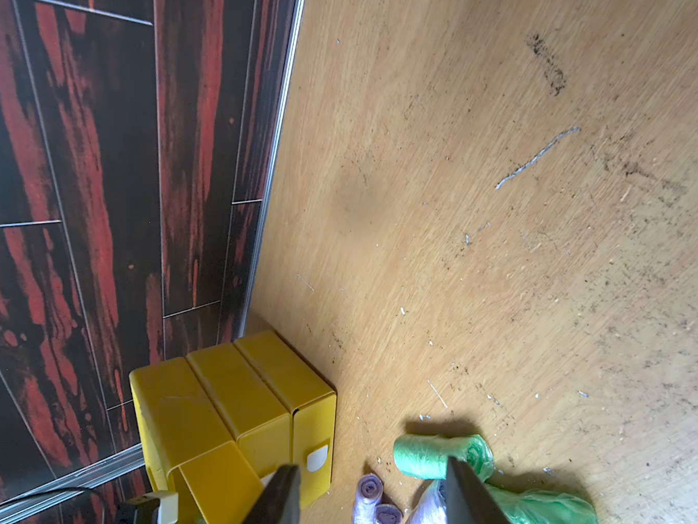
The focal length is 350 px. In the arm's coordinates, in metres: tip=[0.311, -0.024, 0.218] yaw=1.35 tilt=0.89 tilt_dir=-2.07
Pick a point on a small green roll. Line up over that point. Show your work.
Small green roll: pixel (421, 453)
Spot straight below the gripper: (612, 314)
Offset right in the image ≈ -0.132 m
Offset up in the image ≈ -0.167 m
Image right, in the arm's axes = (cos(yaw), sin(yaw)) = (cos(1.35), sin(1.35)) = (0.219, 0.976)
Image up, in the arm's axes = (-sin(yaw), cos(yaw)) = (-0.976, 0.219)
Move = offset right · image right + offset up · image up = -0.132 · (0.219, 0.976) + (-0.167) · (-0.976, 0.219) = (0.134, -0.165) m
New position = tip + move = (0.311, -0.024) + (0.134, -0.165) = (0.445, -0.189) m
Distance to move = √(0.134² + (-0.165)²) = 0.213 m
Lined up already (within 0.02 m)? 0.213 ≥ 0.02, so no
